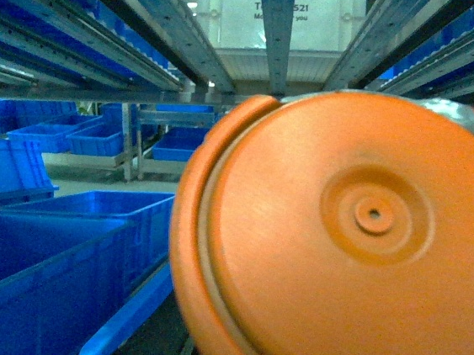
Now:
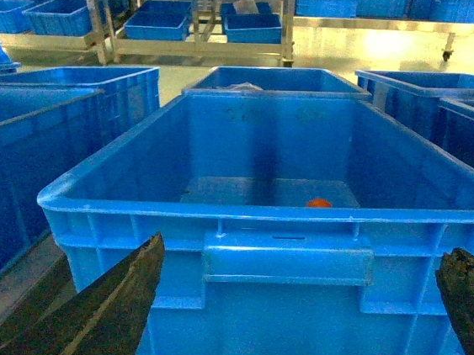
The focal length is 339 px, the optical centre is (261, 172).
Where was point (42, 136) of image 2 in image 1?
[75, 270]
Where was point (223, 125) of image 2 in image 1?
hidden
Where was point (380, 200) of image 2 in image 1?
hidden
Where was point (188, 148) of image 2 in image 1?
hidden
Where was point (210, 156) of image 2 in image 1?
hidden
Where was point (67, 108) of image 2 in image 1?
[101, 241]
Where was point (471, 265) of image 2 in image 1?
on the gripper
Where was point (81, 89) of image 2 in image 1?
[112, 220]
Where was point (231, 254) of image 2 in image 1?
out of view
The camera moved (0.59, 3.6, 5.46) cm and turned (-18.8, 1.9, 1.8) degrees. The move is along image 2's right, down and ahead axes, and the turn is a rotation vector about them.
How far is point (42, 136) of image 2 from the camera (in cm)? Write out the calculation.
In image 1: (75, 270)
Lens distortion: small
Without the rotation = (75, 270) rotated by (18.8, -1.9, -1.8) degrees = (70, 163)
Disparity in x = 70 - 42 = 28 px
Pixels from centre = 70 - 261 = -191 px
Depth = (focal length * move right - pixels from centre * move ahead) / disparity = (339 * 0.59 - (-191) * 5.46) / 28 = (200.01 - (-1042.86)) / 28 = 1242.87 / 28 = 44.4 cm
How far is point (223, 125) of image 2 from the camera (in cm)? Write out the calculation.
In image 1: hidden, so can't triangulate
Estimated depth ≈ 60.2 cm
